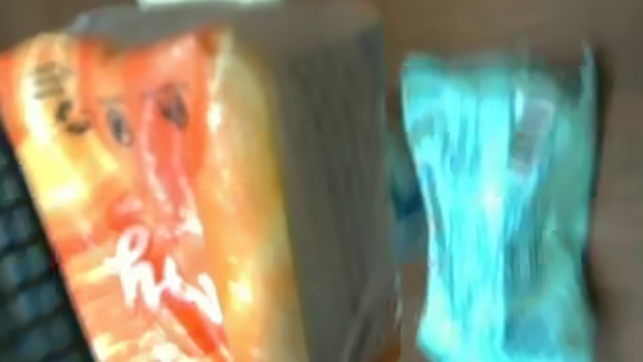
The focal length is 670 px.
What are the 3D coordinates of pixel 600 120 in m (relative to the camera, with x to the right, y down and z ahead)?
(0.097, -0.021, 0.231)

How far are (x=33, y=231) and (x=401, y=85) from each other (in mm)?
468

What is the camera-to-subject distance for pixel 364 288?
0.085 m

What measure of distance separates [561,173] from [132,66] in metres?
0.187

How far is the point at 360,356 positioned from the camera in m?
0.085

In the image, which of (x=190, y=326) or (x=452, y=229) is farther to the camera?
(x=452, y=229)

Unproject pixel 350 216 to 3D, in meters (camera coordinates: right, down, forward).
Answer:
(0.003, 0.004, 0.080)

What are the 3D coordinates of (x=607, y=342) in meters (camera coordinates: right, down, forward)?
(0.109, 0.062, 0.257)

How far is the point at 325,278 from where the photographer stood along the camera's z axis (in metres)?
0.075

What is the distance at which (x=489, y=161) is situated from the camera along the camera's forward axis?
0.239m

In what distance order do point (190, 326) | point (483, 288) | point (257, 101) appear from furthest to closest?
point (483, 288)
point (190, 326)
point (257, 101)

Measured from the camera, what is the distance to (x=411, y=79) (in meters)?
0.272

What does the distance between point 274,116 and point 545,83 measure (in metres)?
0.195

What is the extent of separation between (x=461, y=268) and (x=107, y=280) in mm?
182

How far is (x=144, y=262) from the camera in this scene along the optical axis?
0.282ft

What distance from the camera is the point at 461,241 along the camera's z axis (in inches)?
9.89

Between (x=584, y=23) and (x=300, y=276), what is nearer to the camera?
(x=300, y=276)

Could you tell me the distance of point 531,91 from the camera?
0.237 m

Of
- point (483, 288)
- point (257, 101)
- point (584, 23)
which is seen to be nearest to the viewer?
point (257, 101)

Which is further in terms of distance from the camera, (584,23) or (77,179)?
(584,23)

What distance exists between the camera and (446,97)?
25.3 cm

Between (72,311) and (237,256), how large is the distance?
63.6 cm
